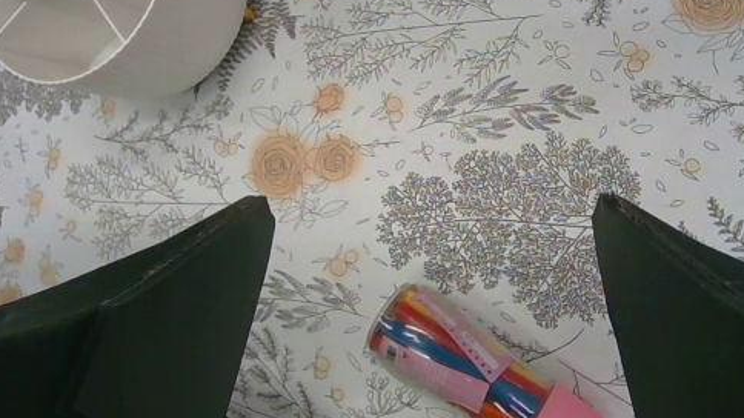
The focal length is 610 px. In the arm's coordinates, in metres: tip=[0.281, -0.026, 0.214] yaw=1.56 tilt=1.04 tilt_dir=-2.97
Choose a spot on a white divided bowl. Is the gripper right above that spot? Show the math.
White divided bowl: at (120, 2)
Going straight down, the gripper lands at: (543, 213)
Error right in the image ≈ -0.228 m
Error up in the image ≈ 0.119 m
Image right, in the arm's axes = (cos(yaw), sin(yaw)) = (cos(1.56), sin(1.56)) = (0.011, 1.000)
Image up, in the arm's axes = (-sin(yaw), cos(yaw)) = (-1.000, 0.011)
Move = error right · image right + error up · image up = -0.228 · (0.011, 1.000) + 0.119 · (-1.000, 0.011) = (-0.122, -0.227) m
Goal = tip + move = (0.281, -0.026) + (-0.122, -0.227) = (0.159, -0.253) m
Length of the move = √((-0.122)² + (-0.227)²) = 0.258 m
Lined up (within 0.02 m)? 0.258 ≥ 0.02, so no
